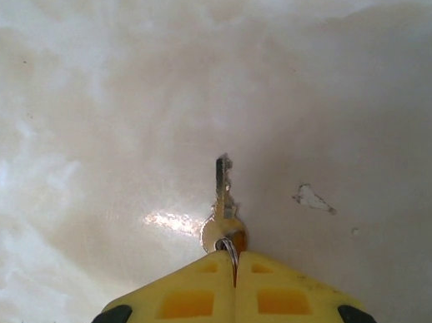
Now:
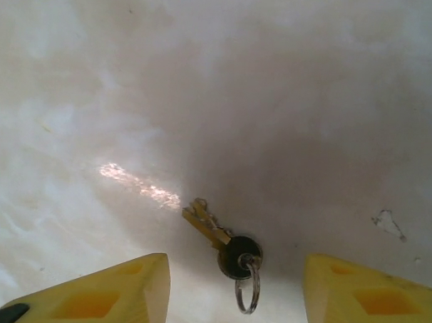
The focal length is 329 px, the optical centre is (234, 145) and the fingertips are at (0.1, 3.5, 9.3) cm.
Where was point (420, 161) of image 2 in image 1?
[319, 123]
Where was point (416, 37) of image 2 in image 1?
out of view
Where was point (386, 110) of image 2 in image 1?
[267, 80]
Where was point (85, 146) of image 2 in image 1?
[24, 196]
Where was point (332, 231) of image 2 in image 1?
[259, 220]
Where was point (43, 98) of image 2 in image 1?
out of view
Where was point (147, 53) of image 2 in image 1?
[47, 95]
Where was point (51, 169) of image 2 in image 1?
[4, 225]
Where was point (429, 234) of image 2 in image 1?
[356, 199]
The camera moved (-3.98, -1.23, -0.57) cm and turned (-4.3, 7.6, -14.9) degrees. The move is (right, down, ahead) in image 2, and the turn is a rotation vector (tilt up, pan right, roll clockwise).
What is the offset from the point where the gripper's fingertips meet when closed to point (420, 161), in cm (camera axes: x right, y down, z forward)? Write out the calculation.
Same point in image 1: (319, 123)
Lens distortion: small
Corrected for the turn = (319, 123) rotated by (4.3, -7.6, 14.9) degrees = (280, 116)
Disparity in x = 280 - 420 = -140 px
Pixels from centre = 280 - 234 = 46 px
Depth = (focal length * move right - pixels from centre * move ahead) / disparity = (329 * (-3.98) - 46 * (-0.57)) / (-140) = (-1309.42 - (-26.22)) / (-140) = -1283.2 / (-140) = 9.2 cm
Right of the camera = (x - centre x) * depth / focal length = (420 - 234) * 9.2 / 329 = 5.2 cm
Down from the camera = (y - centre y) * depth / focal length = (161 - 145) * 9.2 / 329 = 0.4 cm
Offset = (right, down, depth) - fingertips = (5.2, 0.4, 9.2) - (0.1, 3.5, 9.3) = (5.1, -3.1, -0.1) cm
Would closing now pinch that exact spot? no
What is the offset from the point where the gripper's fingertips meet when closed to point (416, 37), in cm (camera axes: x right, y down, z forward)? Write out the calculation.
Same point in image 1: out of view, so can't triangulate
Depth by eye ≈ 8.6 cm
Right of the camera = (x - centre x) * depth / focal length = (416 - 234) * 8.6 / 329 = 4.8 cm
Down from the camera = (y - centre y) * depth / focal length = (37 - 145) * 8.6 / 329 = -2.8 cm
Offset = (right, down, depth) - fingertips = (4.8, -2.8, 8.6) - (0.1, 3.5, 9.3) = (4.7, -6.3, -0.7) cm
Would closing now pinch that exact spot? no
